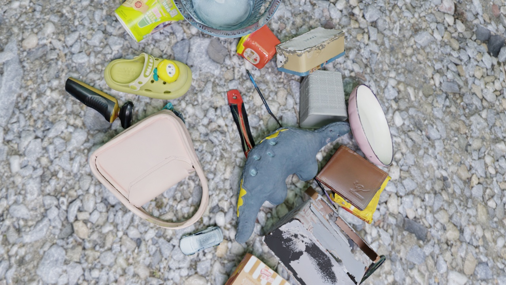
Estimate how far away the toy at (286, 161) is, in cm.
76.5
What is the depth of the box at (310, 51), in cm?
83.5
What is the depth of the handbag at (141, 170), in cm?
73.1
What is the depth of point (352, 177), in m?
0.774
